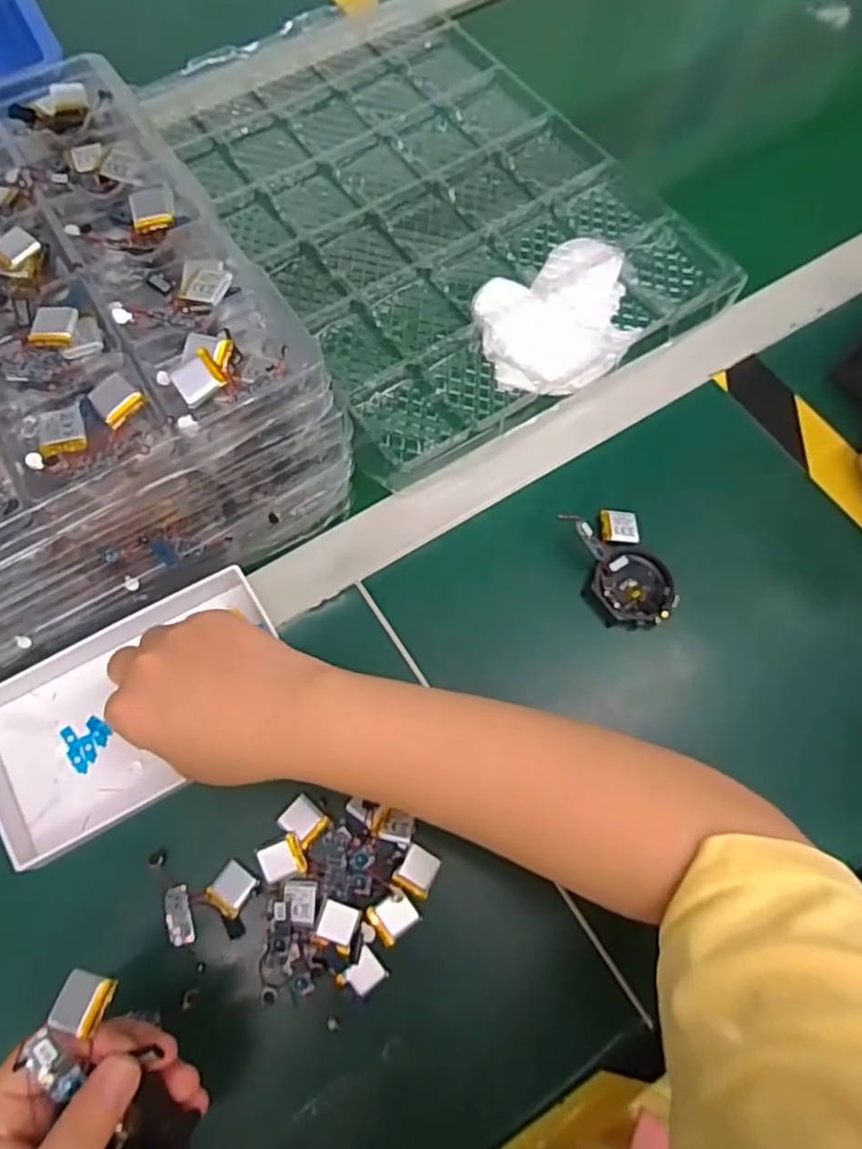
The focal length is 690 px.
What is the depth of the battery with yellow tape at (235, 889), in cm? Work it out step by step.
Opposite edges: (248, 870), (217, 909)
True size ≈ 2.6 cm
Size in pixels = √((248 − 217)² + (909 − 870)²) = 50 px
Distance = focal length × true size ÷ size in pixels = 690 × 2.6 ÷ 50 = 35.9 cm
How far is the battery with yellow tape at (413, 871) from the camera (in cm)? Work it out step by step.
Opposite edges: (429, 852), (405, 891)
True size ≈ 2.5 cm
Size in pixels = √((429 − 405)² + (891 − 852)²) = 46 px
Distance = focal length × true size ÷ size in pixels = 690 × 2.5 ÷ 46 = 37.5 cm
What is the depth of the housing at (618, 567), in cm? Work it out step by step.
Opposite edges: (581, 517), (622, 627)
True size ≈ 7.4 cm
Size in pixels = √((622 − 581)² + (627 − 517)²) = 117 px
Distance = focal length × true size ÷ size in pixels = 690 × 7.4 ÷ 117 = 43.6 cm
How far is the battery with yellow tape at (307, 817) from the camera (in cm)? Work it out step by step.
Opposite edges: (288, 805), (320, 835)
True size ≈ 2.4 cm
Size in pixels = √((320 − 288)² + (835 − 805)²) = 44 px
Distance = focal length × true size ÷ size in pixels = 690 × 2.4 ÷ 44 = 37.6 cm
